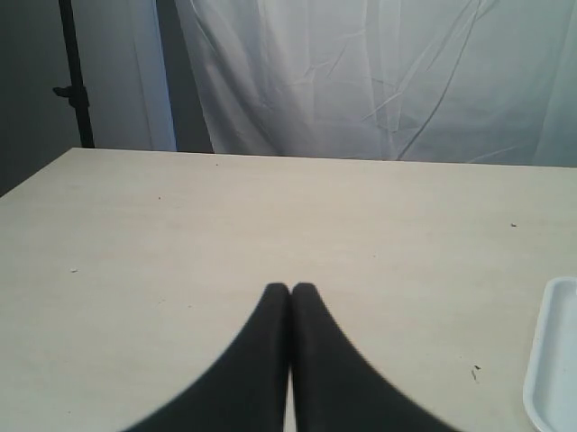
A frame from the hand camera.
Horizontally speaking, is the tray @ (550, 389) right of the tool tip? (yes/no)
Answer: Yes.
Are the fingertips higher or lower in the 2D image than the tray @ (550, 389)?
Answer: Higher.
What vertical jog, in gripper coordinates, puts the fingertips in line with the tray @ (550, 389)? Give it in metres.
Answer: Down: 0.163 metres.
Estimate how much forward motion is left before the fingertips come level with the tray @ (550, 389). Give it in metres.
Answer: 0.143 metres.
